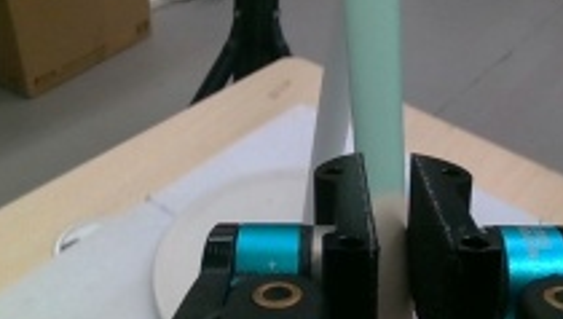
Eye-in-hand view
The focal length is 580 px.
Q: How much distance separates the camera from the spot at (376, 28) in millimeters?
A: 127
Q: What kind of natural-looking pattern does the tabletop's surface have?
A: Light wood grain
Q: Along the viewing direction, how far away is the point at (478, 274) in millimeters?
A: 71
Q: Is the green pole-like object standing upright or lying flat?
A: Upright
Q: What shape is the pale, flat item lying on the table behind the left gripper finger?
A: It is round, like a disc or plate.
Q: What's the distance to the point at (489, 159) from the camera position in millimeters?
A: 564
